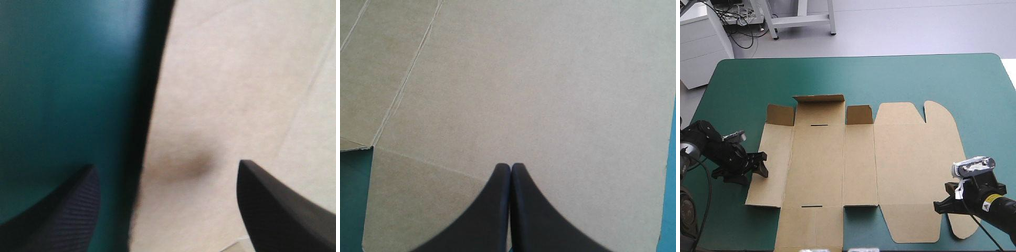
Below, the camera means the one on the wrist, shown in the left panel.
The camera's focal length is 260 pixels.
[request] Is the board @ (237, 94) positioned to the left or right of the gripper in this frame?
[reply] Right.
[request] If the hand keeps moving straight where it points, how far until the fingertips are level with the board @ (237, 94)?
[reply] 0.02 metres.
[request] Find how much the board @ (237, 94) is above or below the end effector axis, per the wrist camera.
[reply] Up 0.03 metres.
